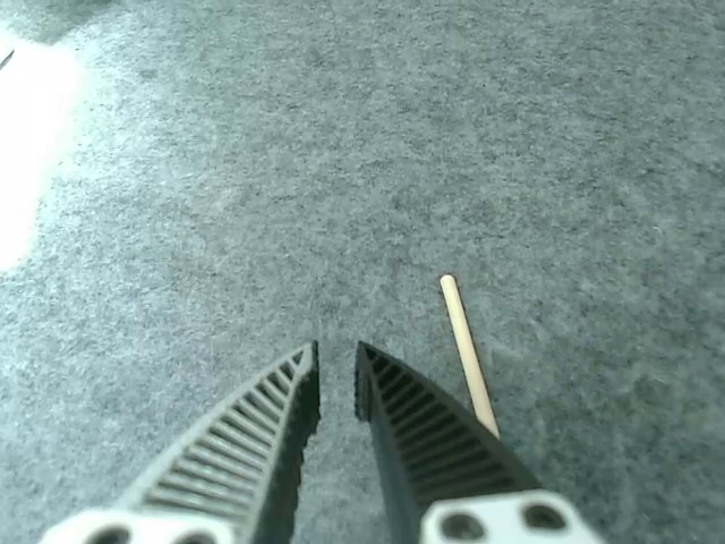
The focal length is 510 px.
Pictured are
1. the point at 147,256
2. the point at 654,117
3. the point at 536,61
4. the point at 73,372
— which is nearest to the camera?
the point at 73,372

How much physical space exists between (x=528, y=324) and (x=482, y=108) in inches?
4.73

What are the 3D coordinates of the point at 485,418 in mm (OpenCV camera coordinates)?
(43, 50, 177)

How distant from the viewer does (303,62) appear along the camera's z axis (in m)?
0.28

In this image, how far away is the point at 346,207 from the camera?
0.751ft

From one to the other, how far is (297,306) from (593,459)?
0.389 ft

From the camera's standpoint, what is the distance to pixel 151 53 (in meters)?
0.29

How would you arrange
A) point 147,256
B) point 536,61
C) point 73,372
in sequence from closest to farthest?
point 73,372 < point 147,256 < point 536,61

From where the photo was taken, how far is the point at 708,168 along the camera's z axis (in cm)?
23.2

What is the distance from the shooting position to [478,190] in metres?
0.23

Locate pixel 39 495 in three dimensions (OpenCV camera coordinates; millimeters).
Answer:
(-108, 75, 172)

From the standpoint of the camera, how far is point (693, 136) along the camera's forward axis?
0.24 metres

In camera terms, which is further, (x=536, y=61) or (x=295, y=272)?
(x=536, y=61)

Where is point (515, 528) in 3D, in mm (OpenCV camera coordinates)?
(21, 35, 71)

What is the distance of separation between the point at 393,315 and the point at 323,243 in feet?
0.15

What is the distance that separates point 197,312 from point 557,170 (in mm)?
171

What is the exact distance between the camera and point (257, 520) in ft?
0.26

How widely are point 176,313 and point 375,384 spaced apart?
12.2cm

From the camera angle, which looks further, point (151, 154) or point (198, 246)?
point (151, 154)

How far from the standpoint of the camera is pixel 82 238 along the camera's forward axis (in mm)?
227

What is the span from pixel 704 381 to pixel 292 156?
0.632 feet

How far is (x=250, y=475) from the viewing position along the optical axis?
3.48 inches
